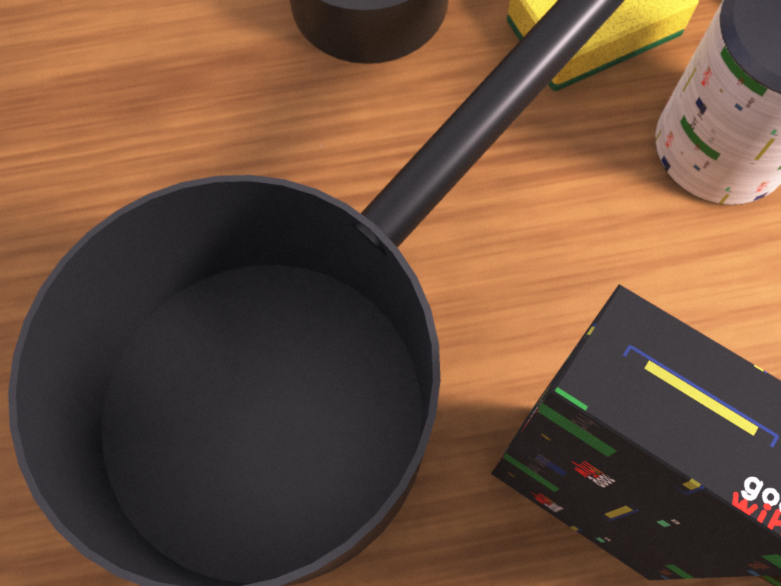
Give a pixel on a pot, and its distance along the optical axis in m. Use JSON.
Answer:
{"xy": [251, 359], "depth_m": 0.425}

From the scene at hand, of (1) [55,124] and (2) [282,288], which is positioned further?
(1) [55,124]

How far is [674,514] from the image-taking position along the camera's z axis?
269 millimetres

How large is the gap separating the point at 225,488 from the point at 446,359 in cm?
12.6

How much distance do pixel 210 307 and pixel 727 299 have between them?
0.882ft

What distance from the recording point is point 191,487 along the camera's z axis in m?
0.404

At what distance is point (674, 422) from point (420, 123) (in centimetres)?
28.0

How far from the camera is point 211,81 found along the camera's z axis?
0.485m

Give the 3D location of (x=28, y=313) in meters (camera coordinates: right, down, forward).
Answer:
(-0.146, 0.008, 0.339)

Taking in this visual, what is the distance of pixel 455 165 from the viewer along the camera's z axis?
1.158ft

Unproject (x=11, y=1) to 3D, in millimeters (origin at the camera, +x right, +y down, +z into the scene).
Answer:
(-230, -177, 507)

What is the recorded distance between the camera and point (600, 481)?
290 mm

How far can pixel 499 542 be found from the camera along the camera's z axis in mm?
397

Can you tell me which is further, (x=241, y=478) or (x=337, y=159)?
(x=337, y=159)

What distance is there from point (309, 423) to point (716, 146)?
0.790ft

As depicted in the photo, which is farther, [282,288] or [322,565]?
[282,288]

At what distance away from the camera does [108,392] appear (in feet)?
1.379

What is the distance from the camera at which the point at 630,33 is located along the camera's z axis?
17.99 inches
